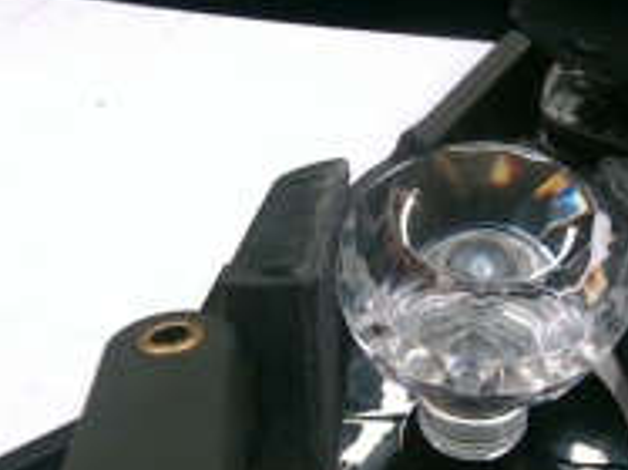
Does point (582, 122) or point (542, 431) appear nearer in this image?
point (542, 431)

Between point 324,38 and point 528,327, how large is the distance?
40.0cm

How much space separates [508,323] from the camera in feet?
0.27

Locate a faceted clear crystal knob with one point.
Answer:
(485,270)

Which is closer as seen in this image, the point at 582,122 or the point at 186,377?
the point at 186,377

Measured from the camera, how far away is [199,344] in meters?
0.08

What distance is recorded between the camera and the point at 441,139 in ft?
0.49

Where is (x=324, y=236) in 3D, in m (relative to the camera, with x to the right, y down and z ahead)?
(0.002, 0.000, 0.092)

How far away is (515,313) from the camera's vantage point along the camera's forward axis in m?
0.08

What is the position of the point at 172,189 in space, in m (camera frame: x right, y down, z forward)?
(-0.063, -0.020, 0.351)

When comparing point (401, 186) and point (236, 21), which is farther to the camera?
point (236, 21)

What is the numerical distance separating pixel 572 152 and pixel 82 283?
0.22m

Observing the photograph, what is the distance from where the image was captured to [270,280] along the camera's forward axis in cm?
8.1

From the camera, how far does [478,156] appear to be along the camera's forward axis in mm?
100

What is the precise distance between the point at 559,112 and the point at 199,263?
197mm

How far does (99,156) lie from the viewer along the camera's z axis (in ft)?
1.24

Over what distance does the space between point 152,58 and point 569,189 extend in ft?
1.30

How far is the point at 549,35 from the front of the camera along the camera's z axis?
11.9 centimetres
